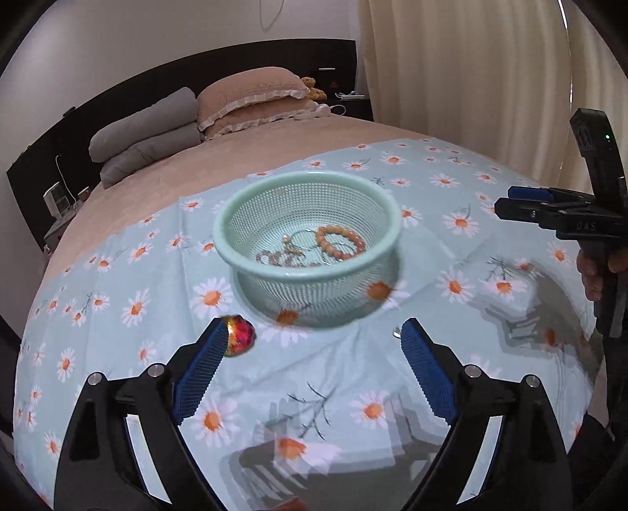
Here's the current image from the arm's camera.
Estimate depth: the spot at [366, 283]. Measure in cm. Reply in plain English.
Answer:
The z-distance from the camera to the spot at [366, 283] is 27.2 centimetres.
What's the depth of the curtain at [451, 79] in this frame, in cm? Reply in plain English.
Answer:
The curtain at [451, 79] lies at roughly 87.7 centimetres from the camera.
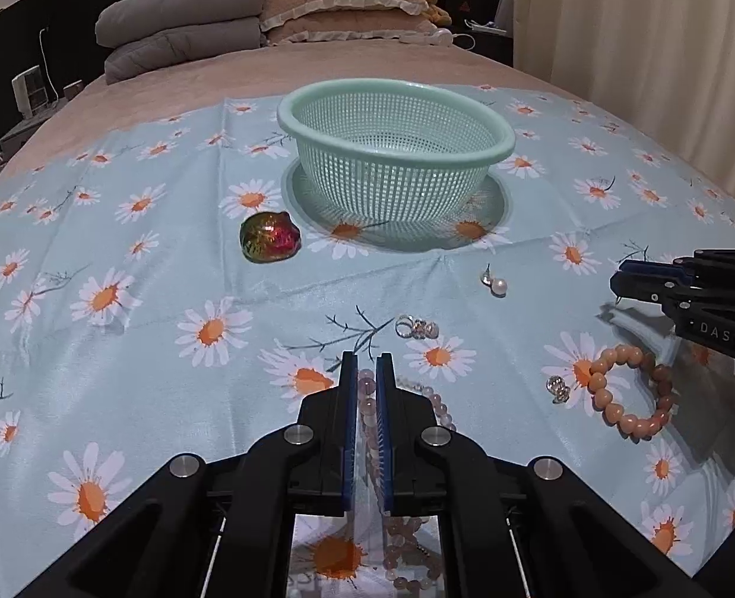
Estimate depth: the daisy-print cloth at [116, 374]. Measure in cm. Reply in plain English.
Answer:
The z-distance from the camera to the daisy-print cloth at [116, 374] is 18.5 centimetres.
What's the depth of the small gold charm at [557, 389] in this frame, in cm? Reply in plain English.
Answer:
The small gold charm at [557, 389] lies at roughly 19.5 centimetres from the camera.
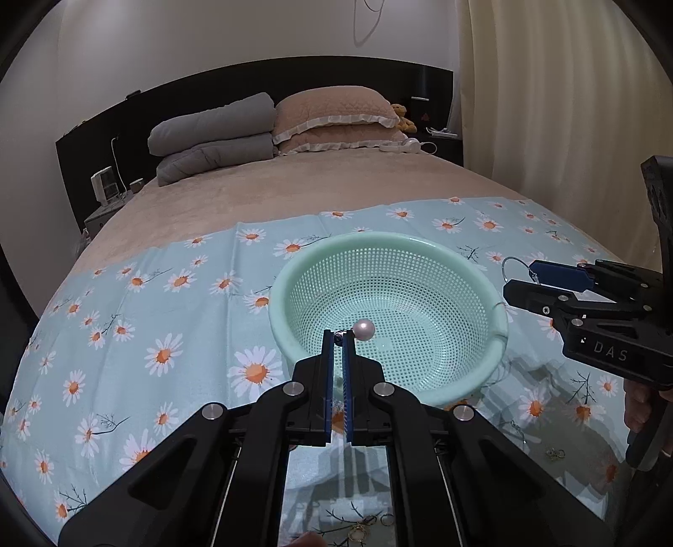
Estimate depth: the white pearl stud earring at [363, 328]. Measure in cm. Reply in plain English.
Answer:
The z-distance from the camera to the white pearl stud earring at [363, 328] is 12.7 centimetres.
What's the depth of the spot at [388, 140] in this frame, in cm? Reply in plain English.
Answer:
The spot at [388, 140] lies at roughly 119.0 centimetres from the camera.
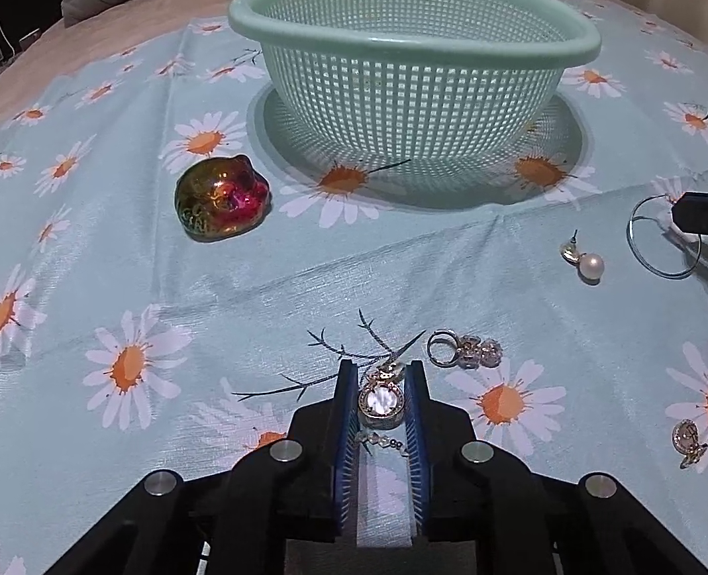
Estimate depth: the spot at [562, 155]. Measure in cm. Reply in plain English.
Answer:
The z-distance from the camera to the spot at [562, 155] is 20.4 centimetres.
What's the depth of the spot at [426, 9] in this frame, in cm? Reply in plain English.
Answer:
The spot at [426, 9] lies at roughly 26.1 centimetres from the camera.
